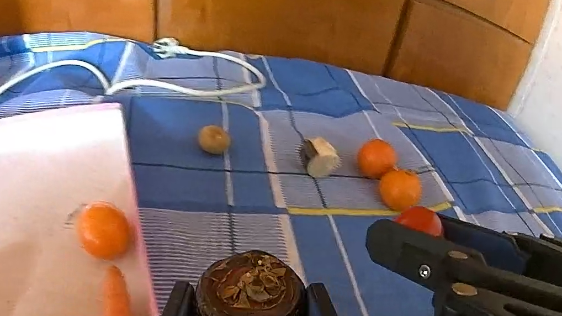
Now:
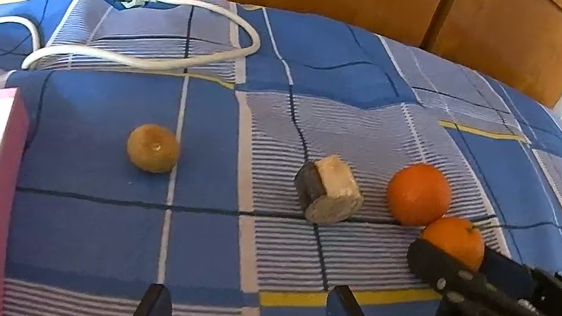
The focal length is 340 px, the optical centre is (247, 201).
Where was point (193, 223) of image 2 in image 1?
[243, 177]
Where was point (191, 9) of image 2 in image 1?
[213, 58]
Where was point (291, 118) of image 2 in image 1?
[292, 125]
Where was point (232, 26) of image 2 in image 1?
[244, 70]
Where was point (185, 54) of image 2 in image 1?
[218, 88]
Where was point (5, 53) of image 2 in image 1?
[79, 86]
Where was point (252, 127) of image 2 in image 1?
[268, 130]
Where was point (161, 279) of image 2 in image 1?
[231, 203]
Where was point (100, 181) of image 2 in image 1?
[182, 158]
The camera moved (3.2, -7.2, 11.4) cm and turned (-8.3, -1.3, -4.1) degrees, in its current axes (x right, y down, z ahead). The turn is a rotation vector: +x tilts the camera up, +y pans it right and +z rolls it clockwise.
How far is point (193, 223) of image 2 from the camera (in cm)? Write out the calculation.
In image 1: (243, 177)
Lens distortion: small
With the camera's turn undone = (243, 177) rotated by (8.3, 1.3, 4.1) degrees = (254, 127)
Shift in y = 127 - 223 = -96 px
Pixels from centre = 127 - 201 = -74 px
Depth = (focal length · move down - pixels from centre · move ahead) / shift = (340 · (-7.2) - (-74) · 11.4) / (-96) = (-2448 - (-843.6)) / (-96) = -1604.4 / (-96) = 16.7 cm
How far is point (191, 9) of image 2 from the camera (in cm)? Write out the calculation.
In image 1: (213, 58)
Lens distortion: too large to triangulate
Depth ≈ 28.0 cm
